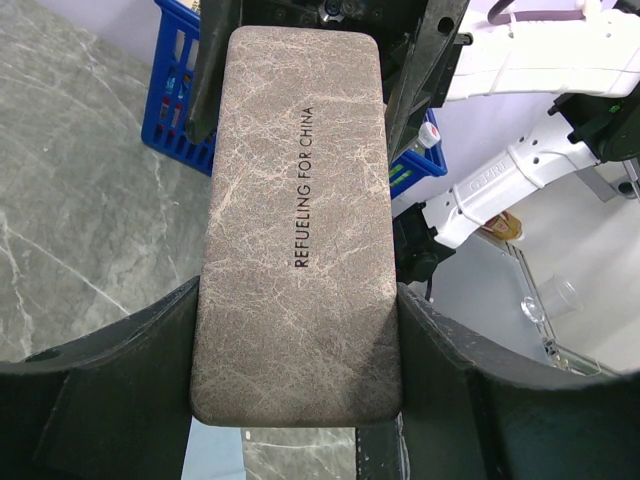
[request] The grey-brown leather-look rectangular case — how wide is it in reality? Roughly is fine. Write numbers in words.
[reply] Six centimetres.
[request] The grey-brown leather-look rectangular case is how far from the camera? Roughly is fine. Write numbers in words.
[reply] Twelve centimetres.
